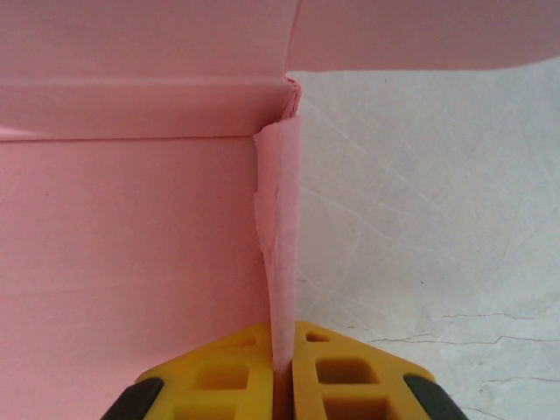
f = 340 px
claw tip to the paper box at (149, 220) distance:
0.052 meters
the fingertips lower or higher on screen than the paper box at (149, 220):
lower
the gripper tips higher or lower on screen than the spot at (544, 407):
higher
